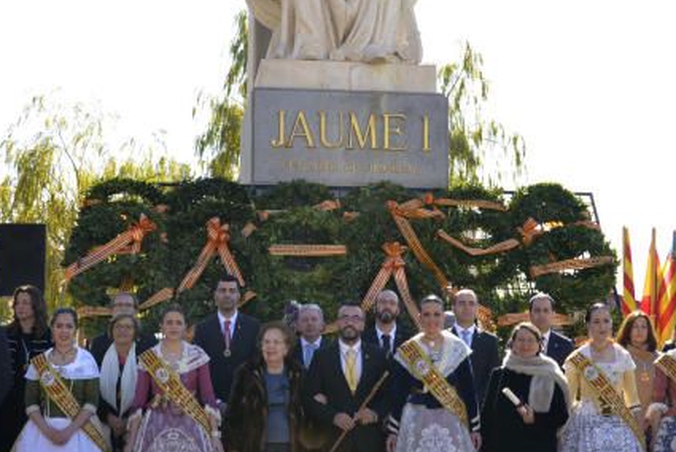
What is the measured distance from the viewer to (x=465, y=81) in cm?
2448

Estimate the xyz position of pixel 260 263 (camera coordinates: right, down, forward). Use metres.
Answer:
(-0.59, 0.28, 8.66)

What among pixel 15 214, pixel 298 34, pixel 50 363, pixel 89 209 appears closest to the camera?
pixel 50 363

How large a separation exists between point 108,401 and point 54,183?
51.3 feet

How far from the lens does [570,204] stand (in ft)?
29.6

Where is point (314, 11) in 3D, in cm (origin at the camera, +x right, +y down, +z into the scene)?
(-23, -206, 1112)

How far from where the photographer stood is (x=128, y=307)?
7454mm

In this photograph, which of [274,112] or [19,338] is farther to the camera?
[274,112]

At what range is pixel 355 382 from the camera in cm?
709

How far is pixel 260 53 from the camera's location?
13.7 meters

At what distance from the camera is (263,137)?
1018 centimetres

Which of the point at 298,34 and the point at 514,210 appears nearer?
the point at 514,210

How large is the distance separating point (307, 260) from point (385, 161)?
182 centimetres

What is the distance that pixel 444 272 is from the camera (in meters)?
8.92

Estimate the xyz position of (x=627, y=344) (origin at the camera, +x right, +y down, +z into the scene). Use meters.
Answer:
(1.92, 0.79, 7.55)

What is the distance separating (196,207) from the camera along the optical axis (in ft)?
28.5

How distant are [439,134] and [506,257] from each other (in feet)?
6.02

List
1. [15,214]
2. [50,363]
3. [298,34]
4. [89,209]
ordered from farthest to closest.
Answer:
[15,214] > [298,34] > [89,209] > [50,363]

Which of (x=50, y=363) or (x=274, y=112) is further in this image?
(x=274, y=112)

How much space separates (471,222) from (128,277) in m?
2.71

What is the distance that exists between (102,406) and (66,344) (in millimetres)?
485

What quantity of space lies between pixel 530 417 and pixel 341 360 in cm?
121

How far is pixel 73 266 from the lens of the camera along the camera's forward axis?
8.57 meters
